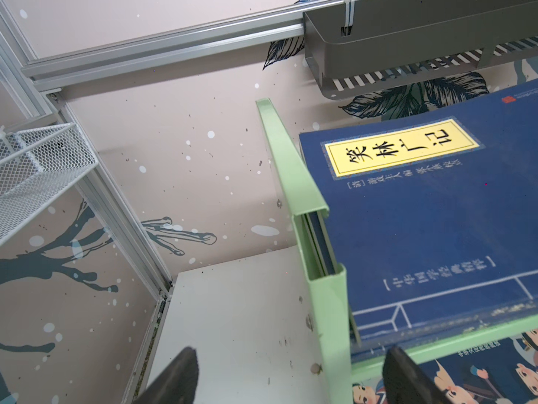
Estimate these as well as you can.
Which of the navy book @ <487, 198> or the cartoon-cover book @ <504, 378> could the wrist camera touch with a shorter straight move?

the navy book

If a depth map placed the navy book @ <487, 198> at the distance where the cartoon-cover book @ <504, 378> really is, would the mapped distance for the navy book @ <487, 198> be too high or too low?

too high

